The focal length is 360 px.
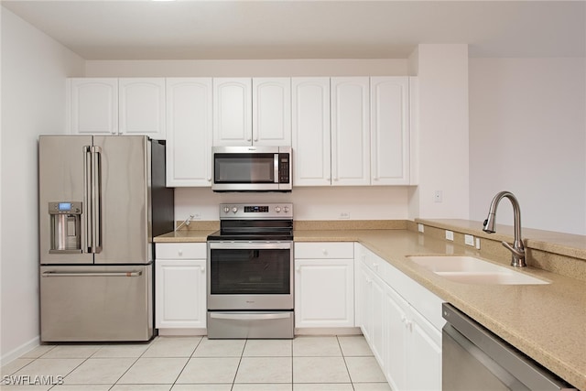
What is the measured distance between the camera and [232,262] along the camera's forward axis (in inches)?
114

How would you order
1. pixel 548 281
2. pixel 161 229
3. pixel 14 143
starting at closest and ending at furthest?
pixel 548 281, pixel 14 143, pixel 161 229

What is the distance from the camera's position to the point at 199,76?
3.51m

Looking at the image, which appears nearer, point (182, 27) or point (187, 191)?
point (182, 27)

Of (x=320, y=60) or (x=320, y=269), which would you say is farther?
(x=320, y=60)

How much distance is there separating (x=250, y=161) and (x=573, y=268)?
2.33 meters

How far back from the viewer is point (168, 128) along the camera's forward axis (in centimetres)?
319

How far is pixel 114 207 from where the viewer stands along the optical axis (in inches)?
109

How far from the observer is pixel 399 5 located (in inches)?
98.5

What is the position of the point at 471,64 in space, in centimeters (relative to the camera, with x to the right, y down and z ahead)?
(176, -130, 353)

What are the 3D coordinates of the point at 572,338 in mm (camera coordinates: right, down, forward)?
(667, 341, 850)

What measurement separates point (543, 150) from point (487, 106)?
71 cm

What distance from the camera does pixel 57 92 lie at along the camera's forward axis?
121 inches

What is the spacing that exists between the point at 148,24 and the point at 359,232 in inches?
97.0

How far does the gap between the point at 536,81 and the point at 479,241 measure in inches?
92.9

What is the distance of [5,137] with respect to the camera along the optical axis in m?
2.51

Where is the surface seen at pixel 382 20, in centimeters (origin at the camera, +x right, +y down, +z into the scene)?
(68, -133, 271)

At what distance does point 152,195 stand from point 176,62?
145 centimetres

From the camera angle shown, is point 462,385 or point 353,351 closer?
point 462,385

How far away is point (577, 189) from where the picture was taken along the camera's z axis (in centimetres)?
355

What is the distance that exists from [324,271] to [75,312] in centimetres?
198

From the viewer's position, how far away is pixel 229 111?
320cm

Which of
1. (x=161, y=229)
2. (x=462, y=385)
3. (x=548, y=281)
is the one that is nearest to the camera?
(x=462, y=385)
